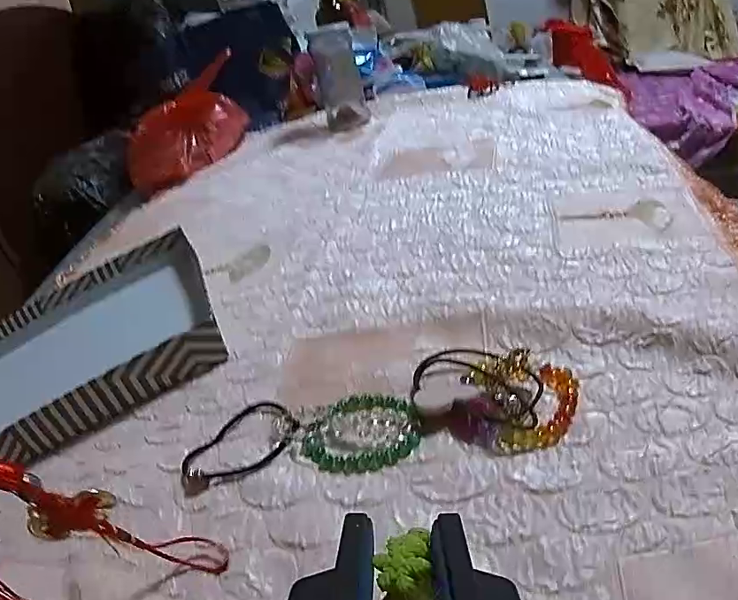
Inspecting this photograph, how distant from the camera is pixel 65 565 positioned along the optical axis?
0.868ft

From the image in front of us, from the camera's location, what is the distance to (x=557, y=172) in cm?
55.1

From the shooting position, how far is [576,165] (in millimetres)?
562

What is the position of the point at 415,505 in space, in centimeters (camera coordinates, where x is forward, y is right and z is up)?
(25.2, 2.3, -10.0)

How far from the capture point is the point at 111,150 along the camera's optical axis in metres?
1.103

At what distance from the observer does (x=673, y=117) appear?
1.662 meters

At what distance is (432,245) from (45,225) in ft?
2.893

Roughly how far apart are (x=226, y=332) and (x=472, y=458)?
243 mm

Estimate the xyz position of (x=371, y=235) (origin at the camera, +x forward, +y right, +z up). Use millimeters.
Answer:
(515, 2, 61)

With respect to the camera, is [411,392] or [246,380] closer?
[411,392]

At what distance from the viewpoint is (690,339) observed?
29.0 centimetres

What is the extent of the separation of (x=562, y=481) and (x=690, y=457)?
0.070 meters

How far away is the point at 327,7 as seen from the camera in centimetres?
102.6

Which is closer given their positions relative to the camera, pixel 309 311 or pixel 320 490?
pixel 320 490

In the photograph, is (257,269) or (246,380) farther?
(257,269)

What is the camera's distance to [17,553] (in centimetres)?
27.9

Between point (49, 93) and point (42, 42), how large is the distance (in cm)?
18.1

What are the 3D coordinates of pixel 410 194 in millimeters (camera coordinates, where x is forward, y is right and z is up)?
(578, 43, 114)

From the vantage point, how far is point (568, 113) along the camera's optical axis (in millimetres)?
734

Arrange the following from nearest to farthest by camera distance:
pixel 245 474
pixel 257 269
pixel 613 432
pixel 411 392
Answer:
pixel 613 432, pixel 245 474, pixel 411 392, pixel 257 269

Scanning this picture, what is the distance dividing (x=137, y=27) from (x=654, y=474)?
154.5 cm

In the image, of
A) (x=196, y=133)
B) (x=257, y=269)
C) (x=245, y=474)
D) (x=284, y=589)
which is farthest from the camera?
(x=196, y=133)

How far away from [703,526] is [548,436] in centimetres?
9.5
